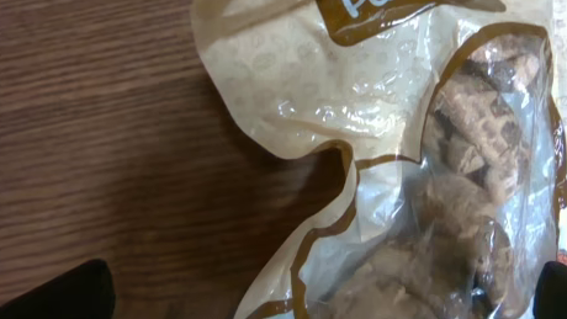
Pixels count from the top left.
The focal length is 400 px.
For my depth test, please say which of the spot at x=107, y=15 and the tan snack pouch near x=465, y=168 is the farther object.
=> It would be the spot at x=107, y=15.
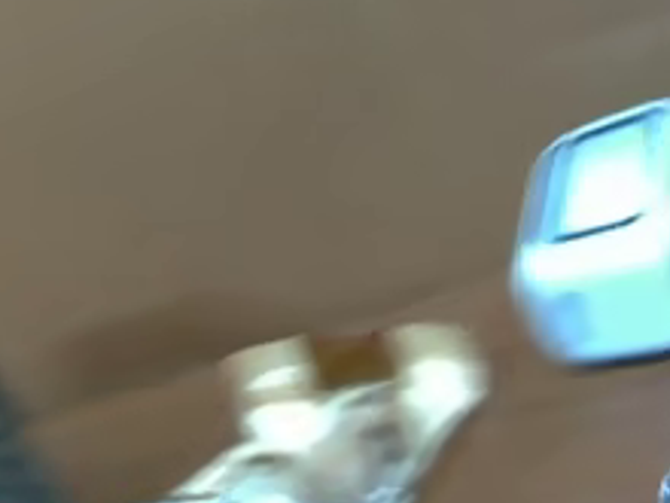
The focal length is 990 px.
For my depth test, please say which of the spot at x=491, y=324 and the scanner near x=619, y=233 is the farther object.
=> It would be the spot at x=491, y=324.
